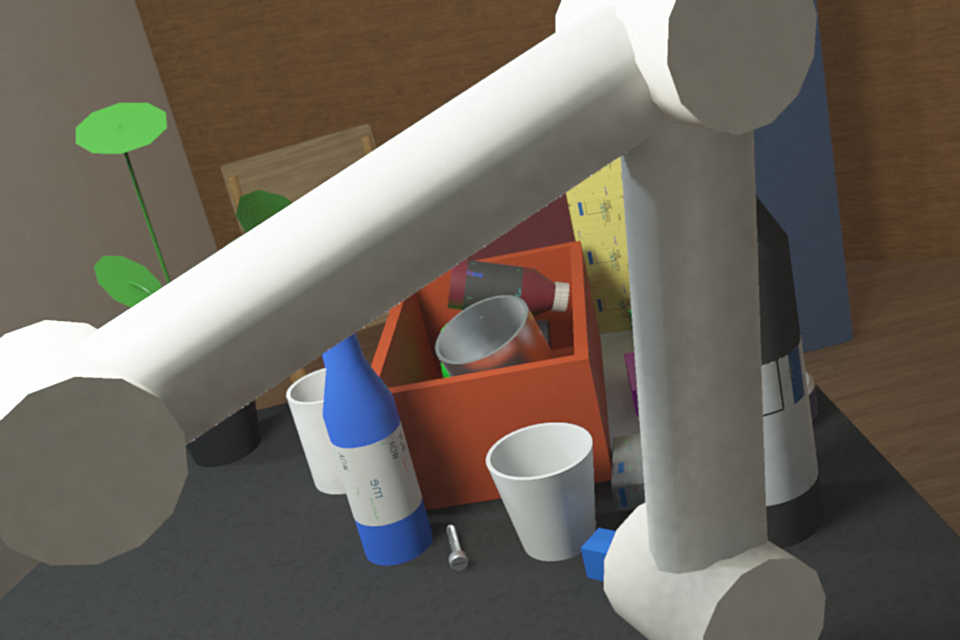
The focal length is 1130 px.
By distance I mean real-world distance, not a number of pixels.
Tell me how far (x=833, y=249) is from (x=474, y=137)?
8.901ft

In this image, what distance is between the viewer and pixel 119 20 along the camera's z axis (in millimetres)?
4464

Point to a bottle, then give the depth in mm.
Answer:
(373, 458), 917 mm

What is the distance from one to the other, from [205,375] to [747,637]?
0.323 metres

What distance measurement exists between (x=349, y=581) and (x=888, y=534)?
430 mm

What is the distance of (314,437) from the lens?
1.067 metres

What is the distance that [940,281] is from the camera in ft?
11.088

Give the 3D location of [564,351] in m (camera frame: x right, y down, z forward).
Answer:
(0.094, 0.035, 1.257)

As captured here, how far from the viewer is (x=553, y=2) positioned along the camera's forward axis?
12.258 feet

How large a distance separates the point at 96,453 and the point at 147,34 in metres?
4.429

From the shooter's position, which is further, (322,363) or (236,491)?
(322,363)

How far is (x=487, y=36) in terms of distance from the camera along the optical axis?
3899 millimetres

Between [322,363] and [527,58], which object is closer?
[527,58]

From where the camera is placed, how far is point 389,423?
0.919m

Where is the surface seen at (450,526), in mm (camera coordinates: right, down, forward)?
(-25, 177, 970)

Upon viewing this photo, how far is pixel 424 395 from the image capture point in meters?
0.974

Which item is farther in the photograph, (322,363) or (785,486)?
(322,363)

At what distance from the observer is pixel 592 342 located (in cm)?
107.0
